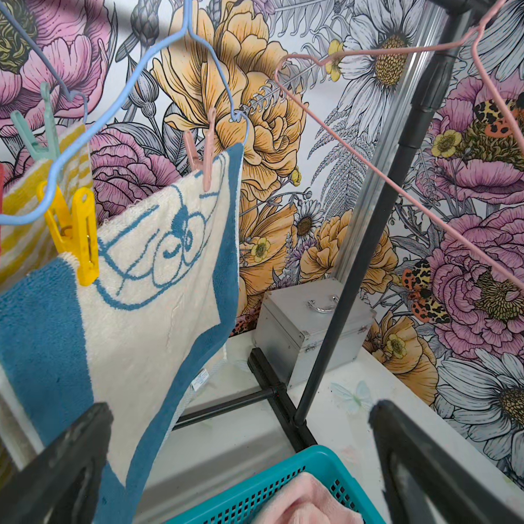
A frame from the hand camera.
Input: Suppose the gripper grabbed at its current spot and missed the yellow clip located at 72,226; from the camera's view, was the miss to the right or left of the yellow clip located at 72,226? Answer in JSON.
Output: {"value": "right"}
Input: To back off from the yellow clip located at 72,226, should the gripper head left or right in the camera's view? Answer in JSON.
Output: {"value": "right"}
